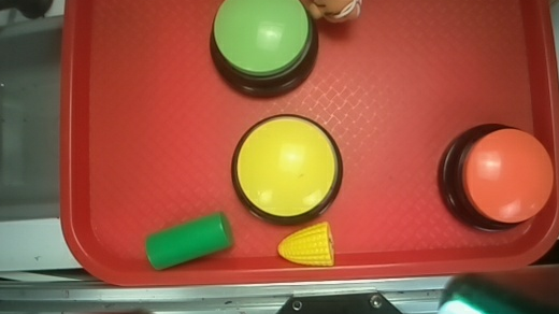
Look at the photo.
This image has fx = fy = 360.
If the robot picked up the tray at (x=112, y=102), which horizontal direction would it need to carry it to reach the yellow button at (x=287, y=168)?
Right
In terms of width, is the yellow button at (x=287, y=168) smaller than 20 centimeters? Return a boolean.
True
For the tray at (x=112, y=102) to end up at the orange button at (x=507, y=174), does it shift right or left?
Right
